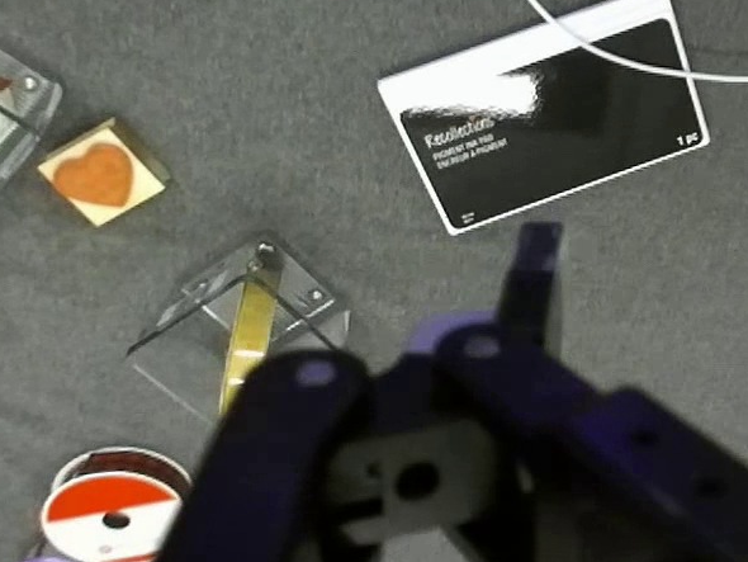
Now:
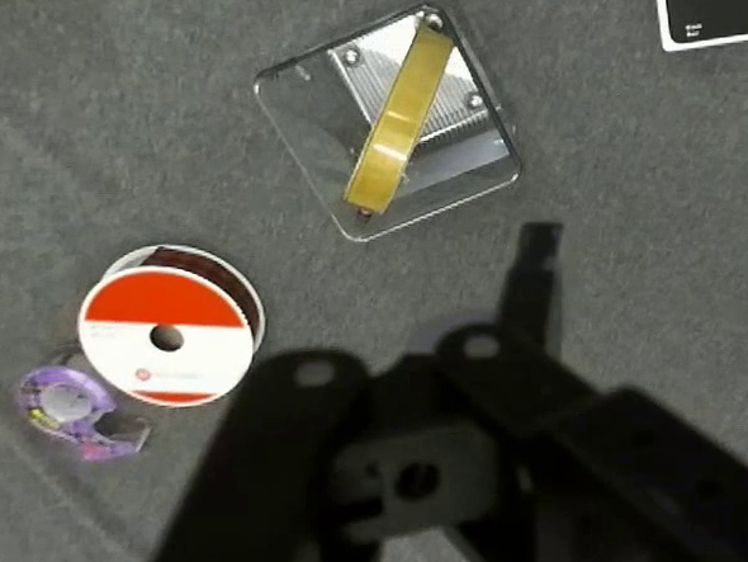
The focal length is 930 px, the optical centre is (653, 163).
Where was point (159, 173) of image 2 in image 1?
[76, 401]
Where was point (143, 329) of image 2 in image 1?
[96, 517]
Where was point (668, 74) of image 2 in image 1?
[462, 243]
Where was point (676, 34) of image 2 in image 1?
[455, 223]
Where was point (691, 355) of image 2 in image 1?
hidden
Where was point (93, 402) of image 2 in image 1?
out of view
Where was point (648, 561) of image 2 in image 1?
on the gripper
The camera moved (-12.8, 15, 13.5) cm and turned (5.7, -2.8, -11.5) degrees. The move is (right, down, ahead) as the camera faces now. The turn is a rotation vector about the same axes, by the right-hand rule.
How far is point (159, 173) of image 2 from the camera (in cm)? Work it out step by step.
In image 1: (76, 401)
Lens distortion: small
With the camera's turn undone = (76, 401) rotated by (-5.7, 2.8, 11.5) degrees = (80, 377)
Parallax in y = 377 - 173 = 204 px
Pixels from centre = 377 - 163 = 214 px
Depth = (focal length * move down - pixels from centre * move ahead) / parallax = (930 * 15 - 214 * 13.5) / 204 = (13950 - 2889) / 204 = 11061 / 204 = 54.2 cm
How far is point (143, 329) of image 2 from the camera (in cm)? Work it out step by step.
In image 1: (96, 517)
Lens distortion: small
With the camera's turn undone = (96, 517) rotated by (-5.7, 2.8, 11.5) degrees = (68, 497)
Parallax in y = 497 - 329 = 168 px
Pixels from centre = 497 - 163 = 334 px
Depth = (focal length * move down - pixels from centre * move ahead) / parallax = (930 * 15 - 334 * 13.5) / 168 = (13950 - 4509) / 168 = 9441 / 168 = 56.2 cm
